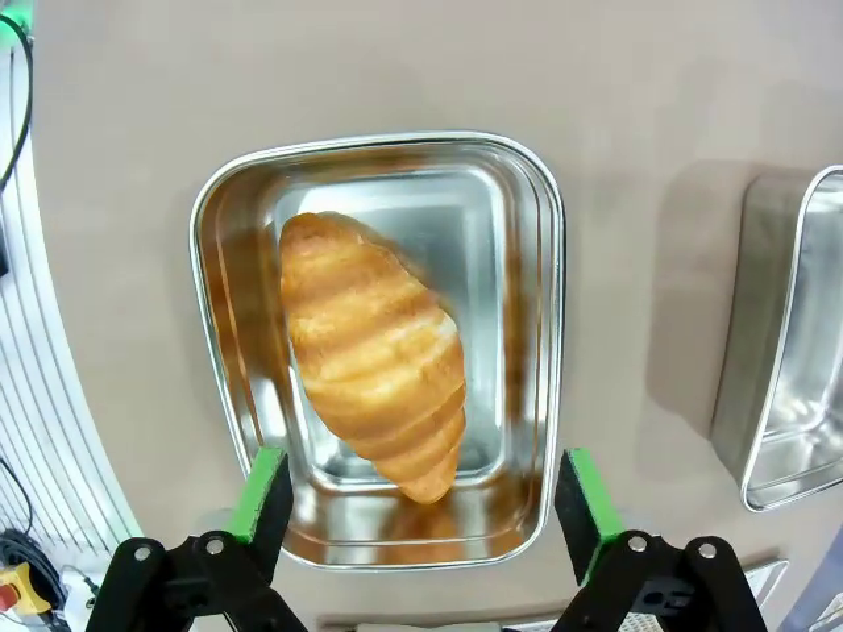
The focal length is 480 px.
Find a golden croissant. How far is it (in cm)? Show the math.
Position in the image: (376, 342)
Edges: (301, 376), (458, 333)
Size in the image = sqrt((458 - 301)^2 + (376 - 333)^2) = 163 px
Real size ≈ 6.6 cm
Distance = focal length * real size / size in the image = 480 * 6.6 / 163 = 19.4 cm
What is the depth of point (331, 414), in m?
0.19
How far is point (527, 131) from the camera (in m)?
0.19
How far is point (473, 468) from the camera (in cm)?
24.5
